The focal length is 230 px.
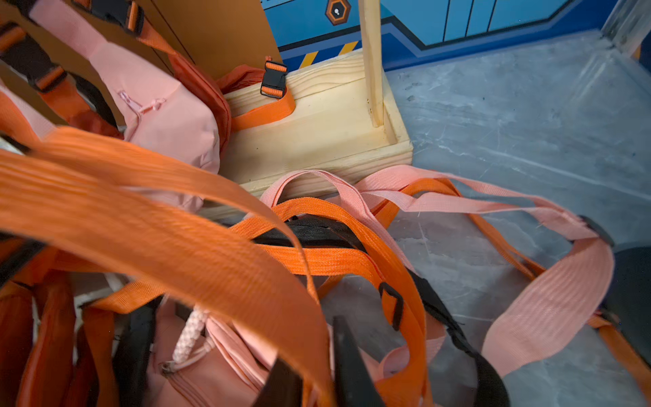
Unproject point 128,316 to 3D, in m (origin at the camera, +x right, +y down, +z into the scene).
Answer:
(-0.203, 0.118, 0.244)

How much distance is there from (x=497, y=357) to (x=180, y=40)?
0.686 meters

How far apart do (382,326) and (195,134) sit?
327 millimetres

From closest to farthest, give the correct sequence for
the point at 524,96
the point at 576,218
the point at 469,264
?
the point at 576,218 < the point at 469,264 < the point at 524,96

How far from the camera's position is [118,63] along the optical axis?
32.3 cm

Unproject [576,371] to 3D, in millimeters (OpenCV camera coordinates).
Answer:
(213, 133, 188)

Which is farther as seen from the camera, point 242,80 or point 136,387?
point 242,80

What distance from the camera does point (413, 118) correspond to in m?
0.378

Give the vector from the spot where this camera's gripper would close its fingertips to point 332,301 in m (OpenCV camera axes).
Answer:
(0.015, 0.061, 0.172)

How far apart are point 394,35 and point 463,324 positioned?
1.517ft

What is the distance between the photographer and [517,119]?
32.4 cm

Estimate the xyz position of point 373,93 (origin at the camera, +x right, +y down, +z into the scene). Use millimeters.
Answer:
(79, -141, 327)

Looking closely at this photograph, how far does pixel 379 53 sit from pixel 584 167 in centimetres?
27.2

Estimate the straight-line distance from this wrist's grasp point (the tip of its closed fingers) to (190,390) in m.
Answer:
0.192

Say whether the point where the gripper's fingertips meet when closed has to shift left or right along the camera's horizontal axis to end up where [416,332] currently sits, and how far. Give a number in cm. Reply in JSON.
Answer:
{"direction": "right", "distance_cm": 6.1}

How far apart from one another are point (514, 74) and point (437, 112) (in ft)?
0.445

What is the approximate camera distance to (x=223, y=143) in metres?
0.397

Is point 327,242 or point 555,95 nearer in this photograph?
point 327,242

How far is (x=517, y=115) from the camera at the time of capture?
1.078ft

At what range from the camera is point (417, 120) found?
37.5cm

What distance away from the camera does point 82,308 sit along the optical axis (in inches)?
9.91

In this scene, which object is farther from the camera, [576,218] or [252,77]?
[252,77]

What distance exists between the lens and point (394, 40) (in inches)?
17.62

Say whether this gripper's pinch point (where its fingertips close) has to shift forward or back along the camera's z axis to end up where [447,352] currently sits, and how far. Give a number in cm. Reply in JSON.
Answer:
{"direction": "forward", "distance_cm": 12.2}

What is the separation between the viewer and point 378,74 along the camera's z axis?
30.3 cm

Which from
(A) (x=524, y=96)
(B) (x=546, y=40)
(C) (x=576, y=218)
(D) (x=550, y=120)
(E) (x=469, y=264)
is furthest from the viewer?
(B) (x=546, y=40)

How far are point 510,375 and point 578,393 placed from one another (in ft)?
0.145
